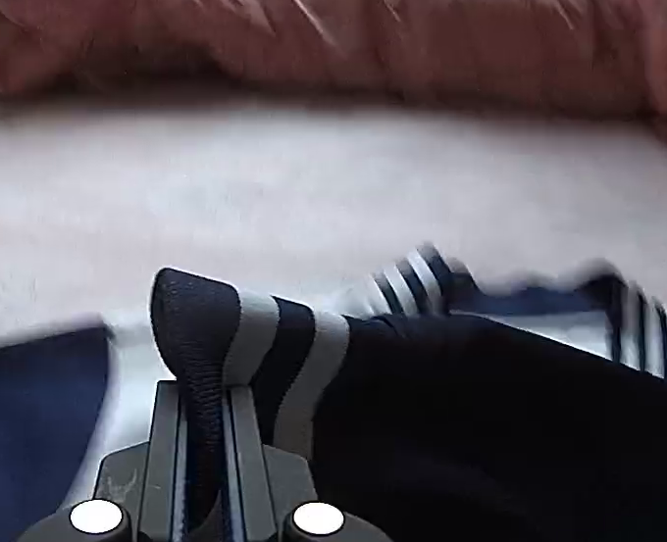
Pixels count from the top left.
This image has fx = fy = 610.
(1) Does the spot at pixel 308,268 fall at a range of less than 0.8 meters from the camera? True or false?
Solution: True.
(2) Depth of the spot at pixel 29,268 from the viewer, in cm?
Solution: About 32.3 centimeters.
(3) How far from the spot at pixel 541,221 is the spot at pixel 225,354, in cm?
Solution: About 39.3 centimeters.
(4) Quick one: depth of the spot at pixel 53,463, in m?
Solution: About 0.200 meters.
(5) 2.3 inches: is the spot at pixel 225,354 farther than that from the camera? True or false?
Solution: True.
